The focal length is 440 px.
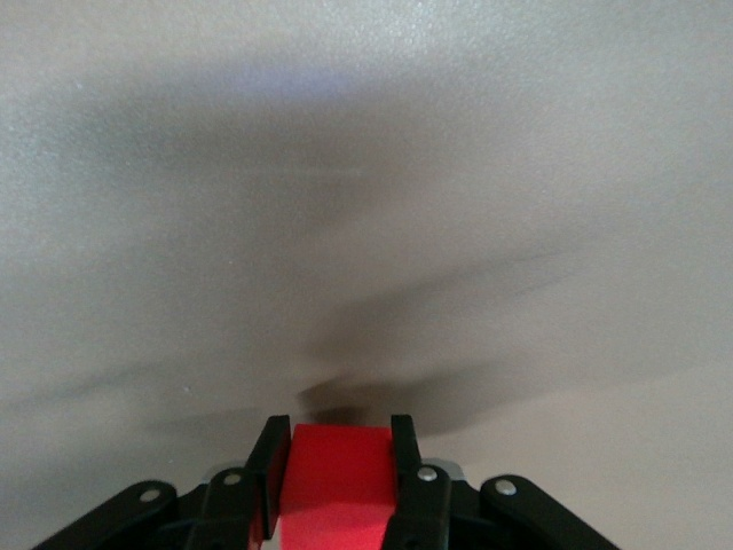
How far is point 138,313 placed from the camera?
5.79 inches

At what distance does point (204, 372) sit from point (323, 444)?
0.050 meters

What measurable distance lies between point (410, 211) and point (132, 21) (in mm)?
90

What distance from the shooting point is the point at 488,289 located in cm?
14.9

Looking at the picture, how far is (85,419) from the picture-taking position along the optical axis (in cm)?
16.4

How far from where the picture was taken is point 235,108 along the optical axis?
0.122 m

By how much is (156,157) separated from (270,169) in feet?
0.107

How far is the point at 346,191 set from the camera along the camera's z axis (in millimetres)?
133

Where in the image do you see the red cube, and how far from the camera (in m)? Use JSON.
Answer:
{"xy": [338, 476], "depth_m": 0.132}

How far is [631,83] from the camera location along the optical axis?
12.4 cm

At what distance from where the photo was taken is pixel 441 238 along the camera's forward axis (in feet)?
0.462

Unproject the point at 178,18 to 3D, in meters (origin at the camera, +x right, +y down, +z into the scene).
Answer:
(-0.049, -0.066, 0.113)

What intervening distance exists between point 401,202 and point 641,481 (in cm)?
16.5

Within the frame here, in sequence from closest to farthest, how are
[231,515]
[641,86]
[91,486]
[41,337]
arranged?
[231,515] → [641,86] → [41,337] → [91,486]

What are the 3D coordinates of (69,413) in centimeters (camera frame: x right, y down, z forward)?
(-11.1, 5.0, 16.2)

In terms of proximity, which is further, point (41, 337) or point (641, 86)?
point (41, 337)

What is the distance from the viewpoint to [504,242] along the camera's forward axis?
0.142 metres

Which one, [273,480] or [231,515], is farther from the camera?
[273,480]
